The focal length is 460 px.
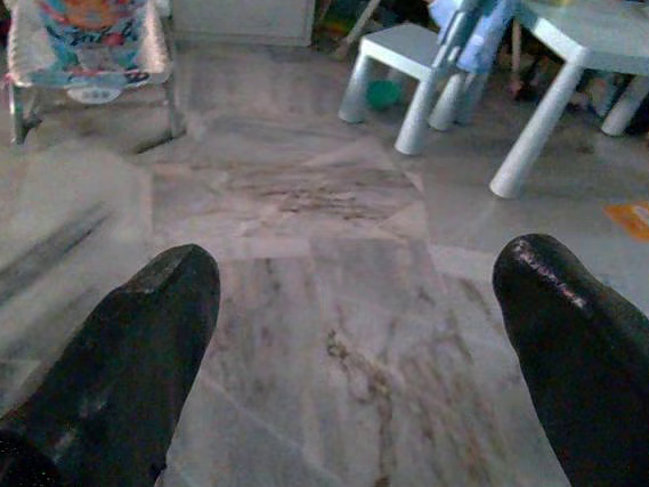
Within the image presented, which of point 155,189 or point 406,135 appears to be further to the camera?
point 406,135

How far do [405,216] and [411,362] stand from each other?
47.2 cm

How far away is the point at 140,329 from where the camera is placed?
69 mm

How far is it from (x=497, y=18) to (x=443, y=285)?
0.747 m

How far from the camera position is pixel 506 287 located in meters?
0.101

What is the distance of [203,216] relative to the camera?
1.174m

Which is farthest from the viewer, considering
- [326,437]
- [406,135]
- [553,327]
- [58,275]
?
[406,135]

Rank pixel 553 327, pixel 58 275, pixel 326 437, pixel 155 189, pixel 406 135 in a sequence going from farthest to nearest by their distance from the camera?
1. pixel 406 135
2. pixel 155 189
3. pixel 58 275
4. pixel 326 437
5. pixel 553 327

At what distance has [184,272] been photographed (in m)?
0.088

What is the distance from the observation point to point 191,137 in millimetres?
1405

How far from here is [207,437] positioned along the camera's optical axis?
796mm

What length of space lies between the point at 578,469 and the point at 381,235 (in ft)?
3.817

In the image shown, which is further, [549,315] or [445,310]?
[445,310]

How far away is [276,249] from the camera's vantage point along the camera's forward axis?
3.725 ft

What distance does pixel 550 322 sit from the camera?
0.267 ft

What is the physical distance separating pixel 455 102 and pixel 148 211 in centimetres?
109.3

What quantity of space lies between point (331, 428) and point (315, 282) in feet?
1.136

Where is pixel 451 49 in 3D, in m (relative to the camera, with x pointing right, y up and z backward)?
(0.365, 0.559, -1.336)

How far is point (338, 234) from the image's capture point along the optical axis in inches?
47.55

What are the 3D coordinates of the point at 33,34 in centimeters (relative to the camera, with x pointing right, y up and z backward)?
(-78.7, 56.4, -123.9)

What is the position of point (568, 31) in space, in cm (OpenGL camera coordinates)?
(65.4, 56.9, -124.4)

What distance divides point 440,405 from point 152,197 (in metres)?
0.855

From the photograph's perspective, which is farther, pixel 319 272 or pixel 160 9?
pixel 160 9
